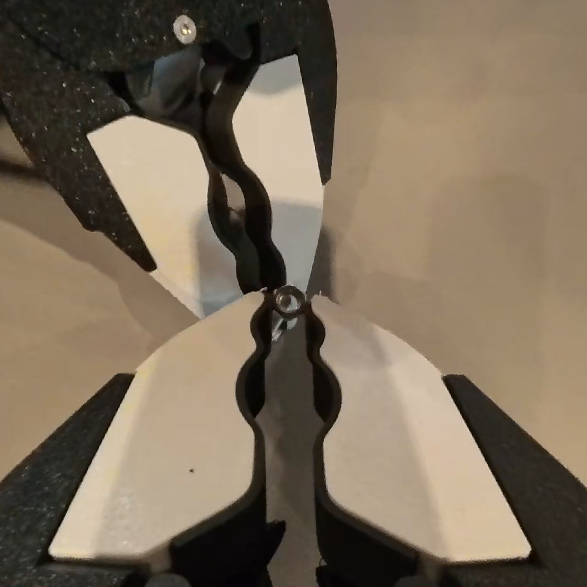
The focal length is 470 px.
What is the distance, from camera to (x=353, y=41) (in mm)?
242

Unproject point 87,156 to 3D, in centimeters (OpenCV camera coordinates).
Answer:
(-5.2, -3.3, 12.3)

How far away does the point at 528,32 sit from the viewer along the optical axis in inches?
10.28

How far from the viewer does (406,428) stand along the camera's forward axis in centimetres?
8.0

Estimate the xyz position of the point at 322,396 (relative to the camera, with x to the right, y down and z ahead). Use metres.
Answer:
(0.006, 0.024, 0.102)

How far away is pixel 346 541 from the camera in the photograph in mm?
67

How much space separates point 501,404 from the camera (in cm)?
19.6

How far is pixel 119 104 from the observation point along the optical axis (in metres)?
0.12

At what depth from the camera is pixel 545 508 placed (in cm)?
6.6

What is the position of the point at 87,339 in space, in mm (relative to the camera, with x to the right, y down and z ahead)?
(-78, 20, 179)

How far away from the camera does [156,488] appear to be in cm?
6.9

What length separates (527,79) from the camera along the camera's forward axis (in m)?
0.25
